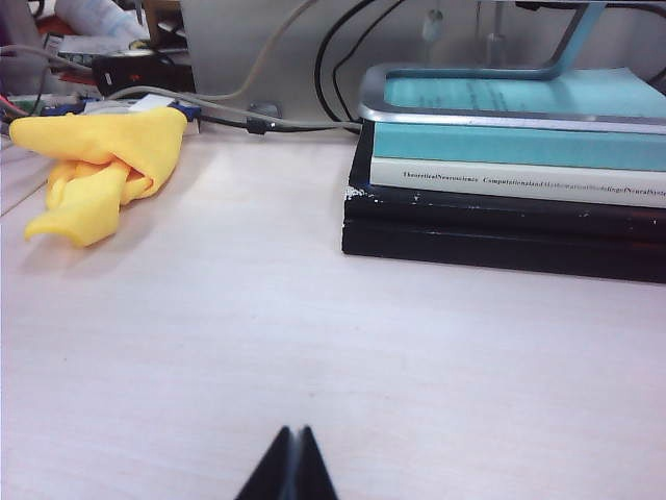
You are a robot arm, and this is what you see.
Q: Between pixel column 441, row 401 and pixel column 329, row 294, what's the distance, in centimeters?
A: 11.6 cm
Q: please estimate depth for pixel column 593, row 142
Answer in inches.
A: 14.2 in
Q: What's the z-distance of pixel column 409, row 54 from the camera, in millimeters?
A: 550 mm
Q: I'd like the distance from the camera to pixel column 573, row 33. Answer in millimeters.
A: 427 mm
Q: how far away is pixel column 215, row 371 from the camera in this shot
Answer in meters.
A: 0.294 m
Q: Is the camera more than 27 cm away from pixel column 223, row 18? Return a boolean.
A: true
